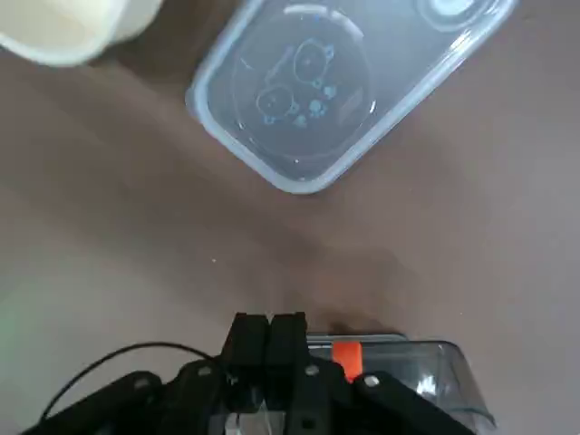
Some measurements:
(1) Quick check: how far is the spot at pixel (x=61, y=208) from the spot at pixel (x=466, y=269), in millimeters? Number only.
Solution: 339
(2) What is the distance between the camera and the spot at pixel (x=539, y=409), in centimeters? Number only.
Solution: 38.5
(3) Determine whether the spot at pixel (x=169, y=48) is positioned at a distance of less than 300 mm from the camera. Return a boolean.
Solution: True
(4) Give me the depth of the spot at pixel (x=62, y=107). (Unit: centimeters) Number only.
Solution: 24.1
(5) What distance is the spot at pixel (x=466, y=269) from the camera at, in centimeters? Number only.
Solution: 29.0
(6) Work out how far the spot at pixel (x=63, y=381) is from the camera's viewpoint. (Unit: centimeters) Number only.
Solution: 42.6
